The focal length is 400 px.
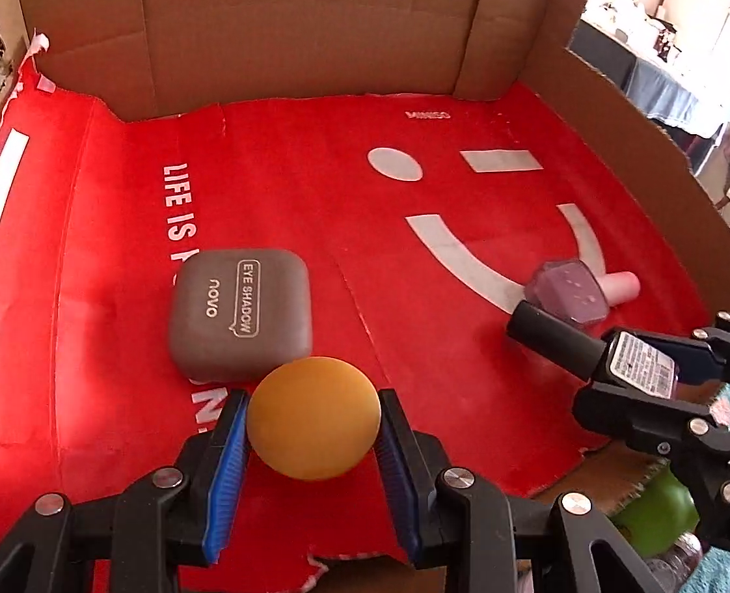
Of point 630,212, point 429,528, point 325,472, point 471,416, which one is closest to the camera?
point 429,528

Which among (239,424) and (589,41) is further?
(589,41)

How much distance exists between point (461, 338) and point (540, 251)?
0.085m

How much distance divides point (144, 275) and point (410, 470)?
0.418 feet

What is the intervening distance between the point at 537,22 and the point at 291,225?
25.7 centimetres

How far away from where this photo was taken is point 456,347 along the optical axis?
0.158 m

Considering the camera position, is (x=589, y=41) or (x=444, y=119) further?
(x=589, y=41)

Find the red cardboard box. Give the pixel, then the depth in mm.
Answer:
[249,40], 194 mm

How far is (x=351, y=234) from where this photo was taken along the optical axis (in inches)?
7.05

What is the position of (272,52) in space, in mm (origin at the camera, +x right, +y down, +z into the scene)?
(-51, -148, 206)

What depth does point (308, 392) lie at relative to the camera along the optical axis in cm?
10.8

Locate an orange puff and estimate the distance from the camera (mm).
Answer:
(312, 417), 104 mm

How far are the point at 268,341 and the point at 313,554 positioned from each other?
6.6 centimetres

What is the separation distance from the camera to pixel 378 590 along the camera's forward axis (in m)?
0.080

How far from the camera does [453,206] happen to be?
0.690 ft

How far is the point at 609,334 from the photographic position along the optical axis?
14.4 cm

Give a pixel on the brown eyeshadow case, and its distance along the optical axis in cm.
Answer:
(241, 319), 12.3 cm

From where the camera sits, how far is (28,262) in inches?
4.34

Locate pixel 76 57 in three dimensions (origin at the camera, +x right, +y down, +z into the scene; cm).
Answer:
(-15.4, -13.6, 15.0)

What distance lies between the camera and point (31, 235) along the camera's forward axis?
115mm
